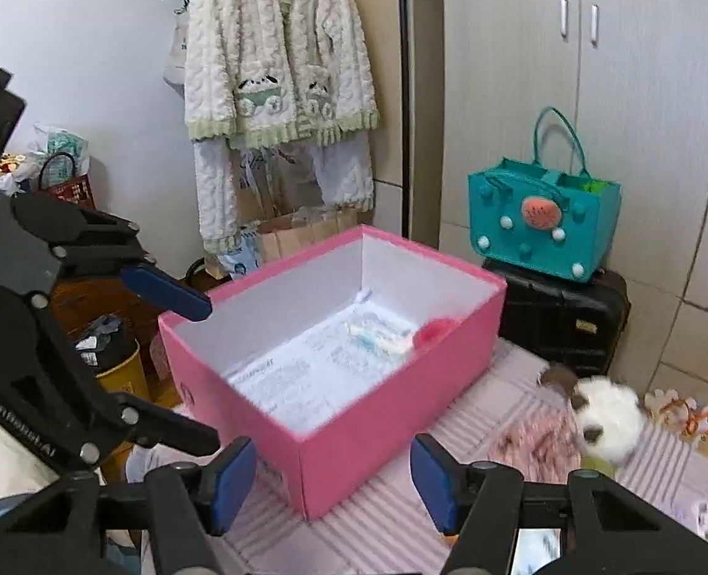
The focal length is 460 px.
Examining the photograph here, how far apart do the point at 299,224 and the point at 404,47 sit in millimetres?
716

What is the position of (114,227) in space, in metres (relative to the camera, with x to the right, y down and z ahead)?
(-0.136, -0.038, 0.240)

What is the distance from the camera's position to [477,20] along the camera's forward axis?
0.997m

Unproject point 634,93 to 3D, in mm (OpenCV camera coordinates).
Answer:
(627, -455, 841)

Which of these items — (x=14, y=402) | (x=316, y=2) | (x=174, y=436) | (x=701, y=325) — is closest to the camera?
(x=14, y=402)

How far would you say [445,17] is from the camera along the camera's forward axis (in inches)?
41.15

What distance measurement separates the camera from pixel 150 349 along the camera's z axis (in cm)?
145.3

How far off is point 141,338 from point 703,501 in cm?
156.1

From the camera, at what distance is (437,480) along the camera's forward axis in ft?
0.356

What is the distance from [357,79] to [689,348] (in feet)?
3.804

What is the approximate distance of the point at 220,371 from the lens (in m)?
0.482

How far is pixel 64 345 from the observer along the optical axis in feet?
0.525

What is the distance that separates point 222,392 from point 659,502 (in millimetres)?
411

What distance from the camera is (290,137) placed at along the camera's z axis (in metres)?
1.206

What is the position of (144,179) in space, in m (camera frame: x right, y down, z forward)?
(-0.785, -0.430, 1.614)

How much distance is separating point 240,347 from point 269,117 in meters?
0.853

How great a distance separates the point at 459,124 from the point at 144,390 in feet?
3.972

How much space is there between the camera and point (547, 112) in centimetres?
99.5

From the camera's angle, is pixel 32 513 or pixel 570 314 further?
pixel 570 314

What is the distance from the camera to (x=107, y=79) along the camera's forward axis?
4.461 ft

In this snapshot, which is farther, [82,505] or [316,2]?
[316,2]

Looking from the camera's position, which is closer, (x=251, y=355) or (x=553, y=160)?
(x=251, y=355)

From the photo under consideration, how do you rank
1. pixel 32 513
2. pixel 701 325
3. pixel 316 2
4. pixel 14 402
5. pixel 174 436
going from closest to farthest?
pixel 32 513, pixel 14 402, pixel 174 436, pixel 701 325, pixel 316 2
